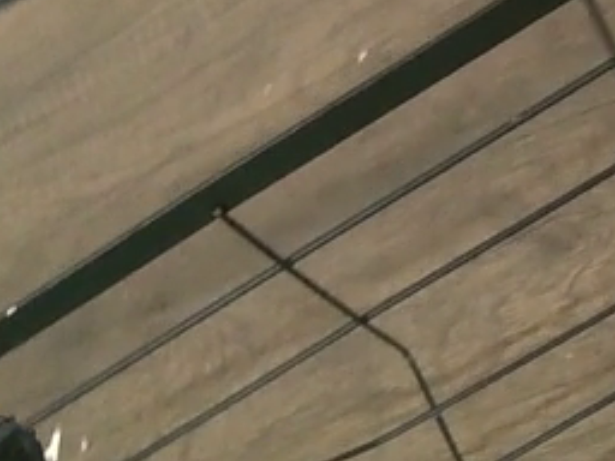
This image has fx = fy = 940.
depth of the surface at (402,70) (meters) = 0.24
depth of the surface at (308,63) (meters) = 0.46
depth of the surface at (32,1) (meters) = 0.59
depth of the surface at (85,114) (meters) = 0.53
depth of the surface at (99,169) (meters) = 0.50
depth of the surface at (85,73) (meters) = 0.54
